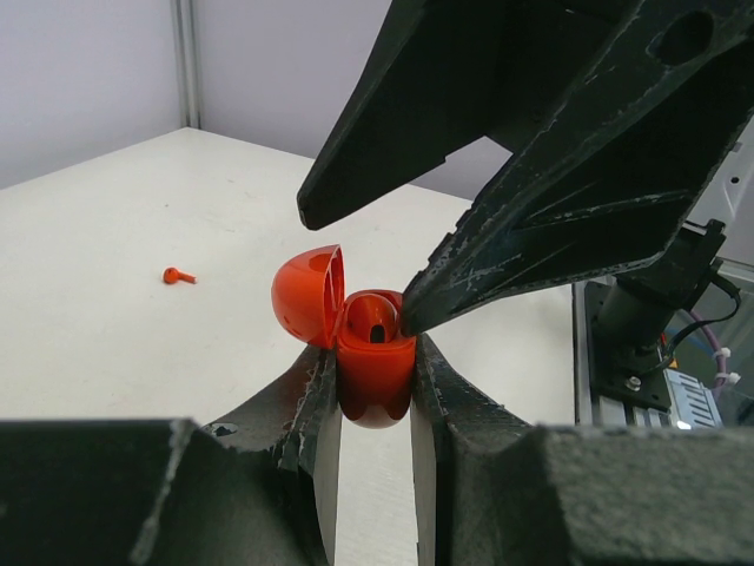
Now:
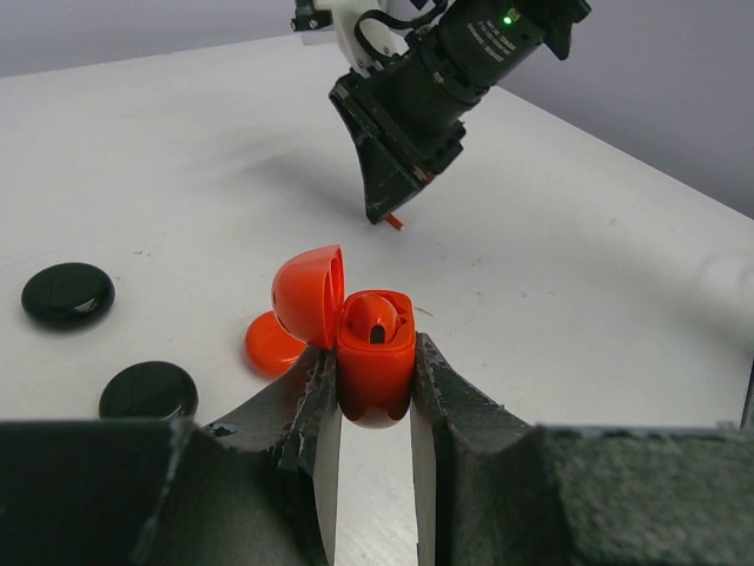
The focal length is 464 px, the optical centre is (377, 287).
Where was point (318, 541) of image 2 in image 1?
on the gripper
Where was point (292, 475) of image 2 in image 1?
on the gripper
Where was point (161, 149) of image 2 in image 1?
out of view
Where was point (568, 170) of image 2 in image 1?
[392, 219]
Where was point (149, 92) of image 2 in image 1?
out of view
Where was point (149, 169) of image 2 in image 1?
out of view
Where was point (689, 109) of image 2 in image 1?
[473, 146]
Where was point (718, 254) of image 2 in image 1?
hidden
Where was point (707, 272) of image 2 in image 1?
hidden
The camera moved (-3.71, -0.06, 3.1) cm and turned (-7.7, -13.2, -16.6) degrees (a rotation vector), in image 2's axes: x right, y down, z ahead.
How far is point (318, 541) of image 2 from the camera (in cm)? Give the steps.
Match in image 1: it moves with the camera, so can't triangulate
Estimated depth ≈ 9.0 cm
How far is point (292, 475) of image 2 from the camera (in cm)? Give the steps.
Match in image 1: it moves with the camera, so can't triangulate
Estimated depth ≈ 6.6 cm
